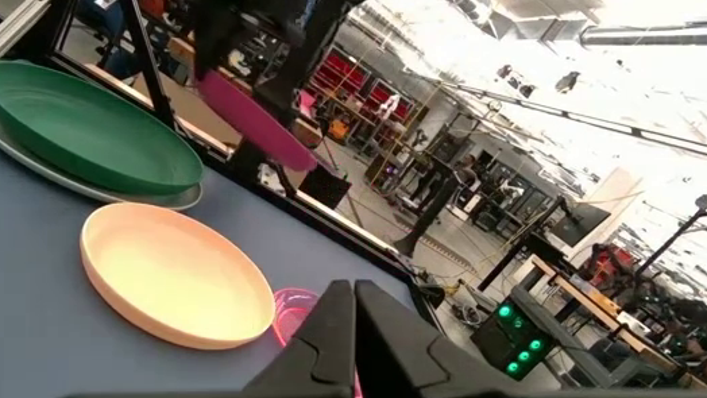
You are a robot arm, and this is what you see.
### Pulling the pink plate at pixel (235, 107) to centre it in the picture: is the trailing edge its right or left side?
Left

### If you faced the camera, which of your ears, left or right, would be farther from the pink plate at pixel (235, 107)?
Left

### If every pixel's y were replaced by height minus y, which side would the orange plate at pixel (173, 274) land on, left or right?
Left

